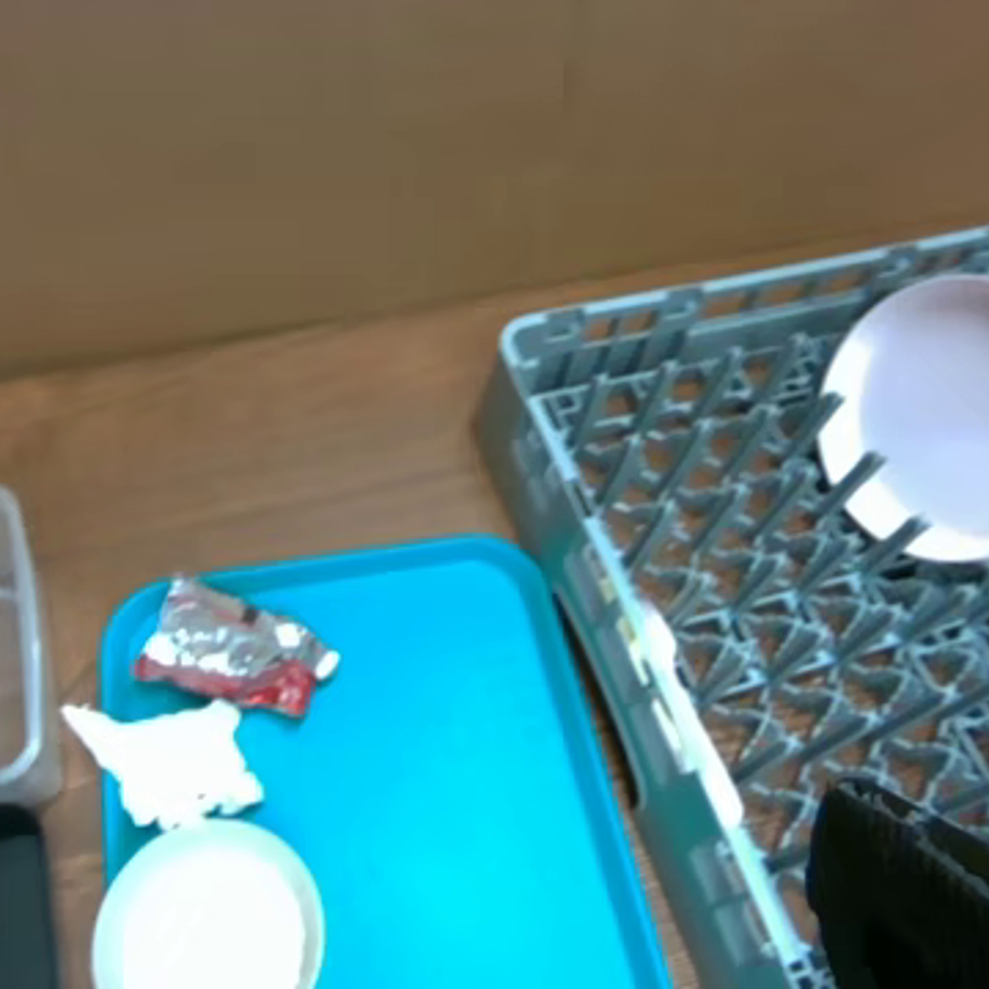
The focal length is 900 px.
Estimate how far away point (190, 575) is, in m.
0.629
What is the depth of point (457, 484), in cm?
68.0
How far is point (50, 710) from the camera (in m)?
0.525
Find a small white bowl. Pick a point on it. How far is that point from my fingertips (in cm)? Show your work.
Where the fingertips would meet: at (381, 812), depth: about 9.5 cm
Small white bowl: at (218, 869), depth: about 51.1 cm
Forward = object depth - fingertip depth = 51.1 - 9.5 = 41.6 cm
Right of the fingertips: about -9.8 cm
Down from the fingertips: about 18.0 cm
Total distance = sqrt(forward^2 + right^2 + down^2) = sqrt(41.6^2 + (-9.8)^2 + 18.0^2) = 46.4 cm
